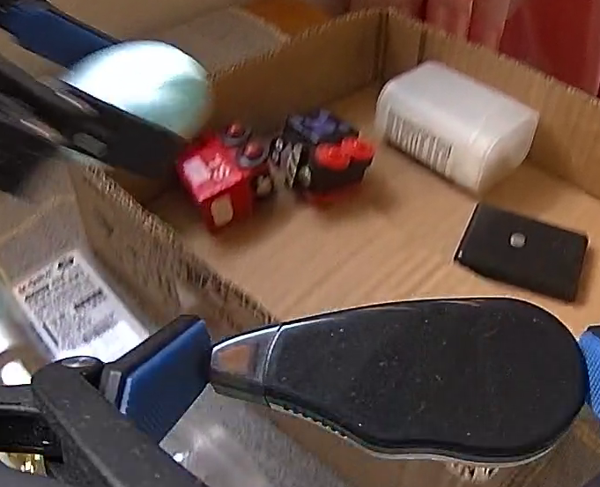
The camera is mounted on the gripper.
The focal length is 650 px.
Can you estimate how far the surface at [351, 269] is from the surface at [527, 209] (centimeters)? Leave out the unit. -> 12.0
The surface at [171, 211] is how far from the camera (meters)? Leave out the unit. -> 0.371
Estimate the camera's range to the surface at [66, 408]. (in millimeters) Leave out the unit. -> 80
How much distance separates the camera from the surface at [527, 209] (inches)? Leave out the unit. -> 14.9
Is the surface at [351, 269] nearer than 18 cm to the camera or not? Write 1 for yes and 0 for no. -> 0
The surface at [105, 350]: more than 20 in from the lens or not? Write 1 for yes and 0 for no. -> 0
